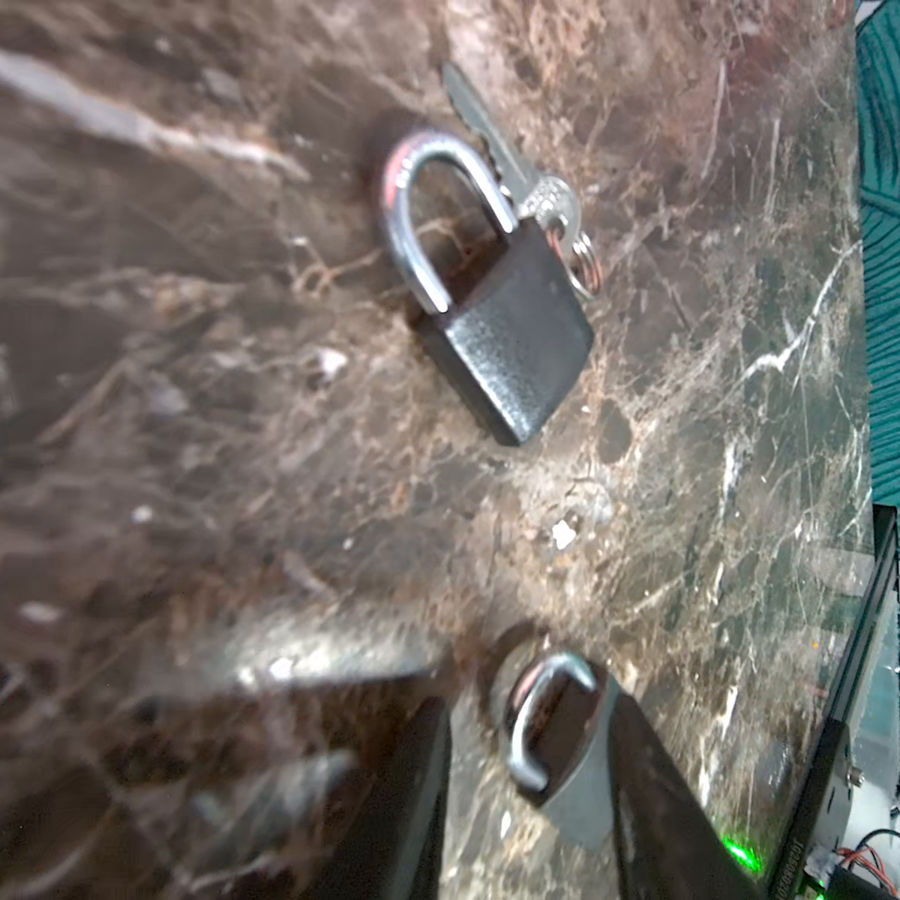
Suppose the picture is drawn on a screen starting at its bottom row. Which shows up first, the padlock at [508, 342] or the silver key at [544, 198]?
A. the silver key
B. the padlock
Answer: B.
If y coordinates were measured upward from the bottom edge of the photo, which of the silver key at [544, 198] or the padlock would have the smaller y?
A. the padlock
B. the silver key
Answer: A.
